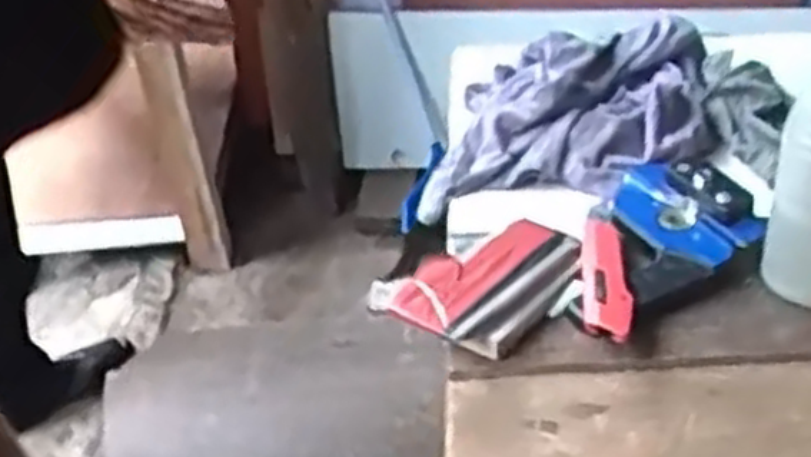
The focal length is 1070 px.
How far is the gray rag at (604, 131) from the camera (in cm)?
96.8
